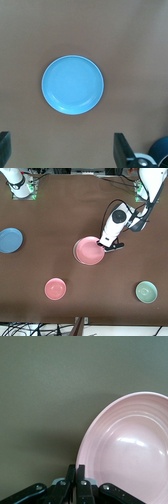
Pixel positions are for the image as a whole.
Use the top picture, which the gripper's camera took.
Q1. The blue plate at 72,85 closer than 21 inches to the fingertips? (Y/N)
A1. Y.

